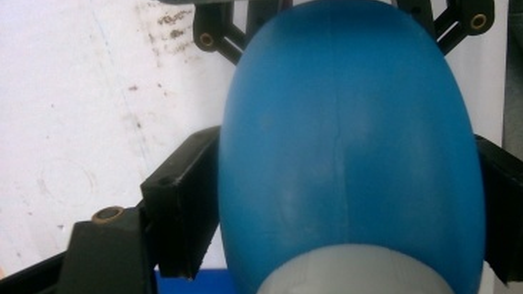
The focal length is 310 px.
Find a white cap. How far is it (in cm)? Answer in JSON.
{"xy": [342, 274], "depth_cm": 5.3}
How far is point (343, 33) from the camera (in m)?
0.07
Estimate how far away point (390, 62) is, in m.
0.07
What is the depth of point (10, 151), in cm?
28.6
